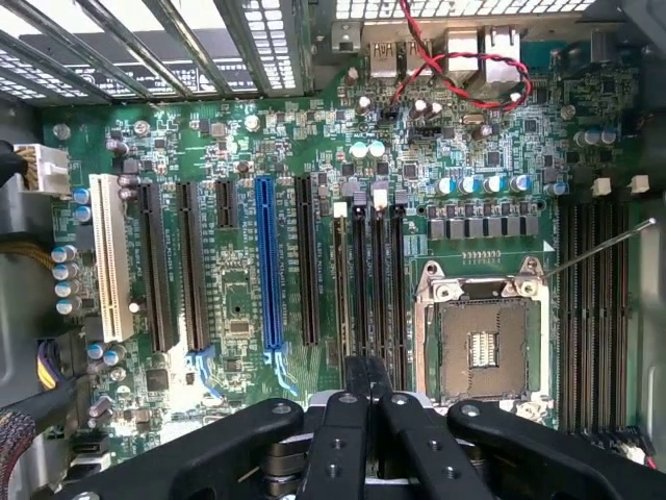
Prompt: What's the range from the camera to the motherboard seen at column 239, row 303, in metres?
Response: Roughly 0.227 metres from the viewpoint.

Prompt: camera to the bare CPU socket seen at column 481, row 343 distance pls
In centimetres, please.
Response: Its depth is about 22.9 centimetres.

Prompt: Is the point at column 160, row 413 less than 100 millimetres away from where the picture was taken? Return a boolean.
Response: false

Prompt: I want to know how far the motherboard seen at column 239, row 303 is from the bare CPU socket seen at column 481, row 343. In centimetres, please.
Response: They're about 13.7 centimetres apart.

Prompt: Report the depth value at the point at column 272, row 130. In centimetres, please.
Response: 22.0 centimetres from the camera.

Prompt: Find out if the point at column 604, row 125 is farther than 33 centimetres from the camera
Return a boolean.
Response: false

